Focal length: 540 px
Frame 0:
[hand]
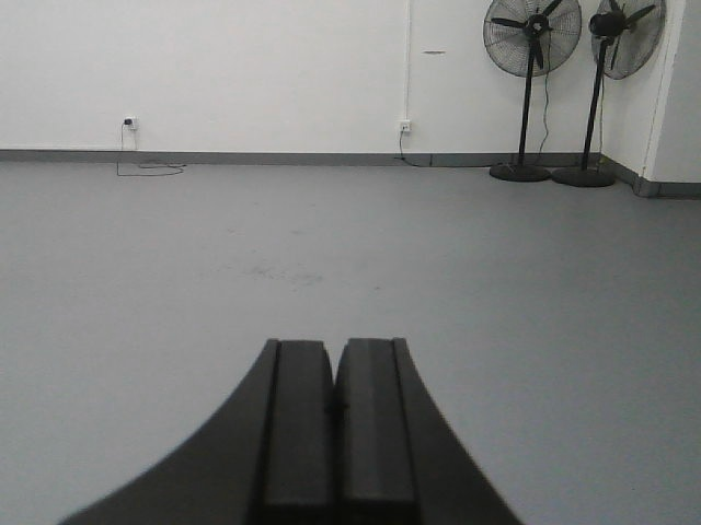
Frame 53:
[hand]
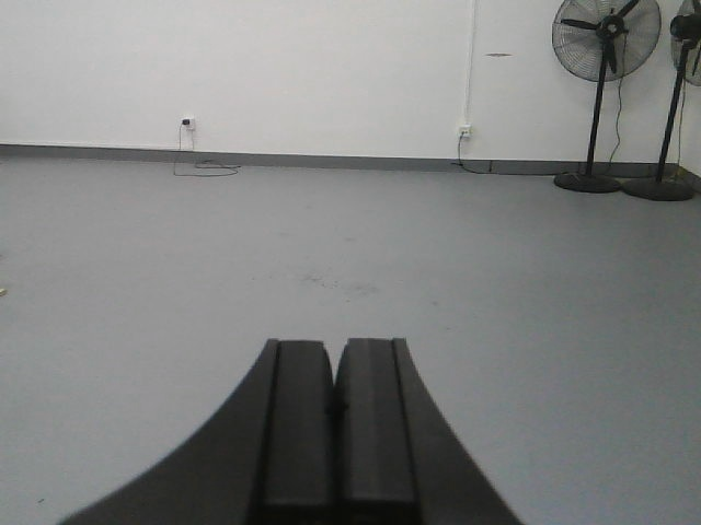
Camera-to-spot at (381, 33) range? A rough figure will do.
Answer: 3.5 m.
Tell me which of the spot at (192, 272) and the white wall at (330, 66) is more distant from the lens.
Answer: The white wall at (330, 66).
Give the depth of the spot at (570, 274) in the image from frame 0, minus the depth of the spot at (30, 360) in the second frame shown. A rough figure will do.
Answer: 0.5 m.
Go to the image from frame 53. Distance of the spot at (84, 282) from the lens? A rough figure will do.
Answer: 2.2 m.
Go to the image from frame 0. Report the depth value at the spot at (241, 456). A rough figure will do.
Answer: 0.1 m.
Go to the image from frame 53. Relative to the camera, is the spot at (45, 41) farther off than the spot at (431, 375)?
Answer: Yes.
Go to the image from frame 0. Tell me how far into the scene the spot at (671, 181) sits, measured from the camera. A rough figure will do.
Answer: 3.1 m.
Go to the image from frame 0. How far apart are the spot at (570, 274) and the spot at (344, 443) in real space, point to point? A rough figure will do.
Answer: 2.3 m.
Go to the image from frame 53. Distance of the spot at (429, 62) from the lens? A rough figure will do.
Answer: 3.5 m.
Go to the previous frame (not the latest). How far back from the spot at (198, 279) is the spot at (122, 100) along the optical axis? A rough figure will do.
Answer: 1.6 m.
